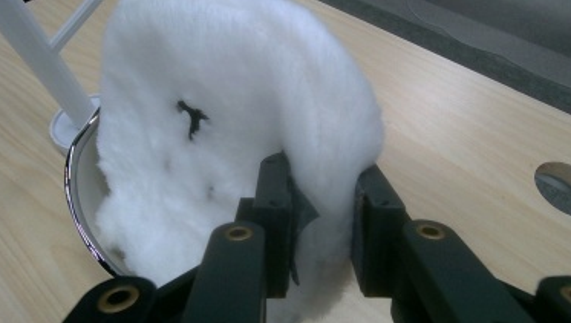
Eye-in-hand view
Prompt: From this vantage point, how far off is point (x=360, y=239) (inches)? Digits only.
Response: 3.2

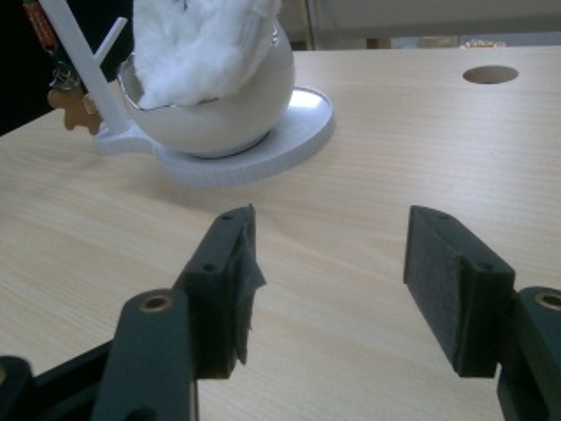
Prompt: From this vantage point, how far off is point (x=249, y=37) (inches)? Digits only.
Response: 8.7

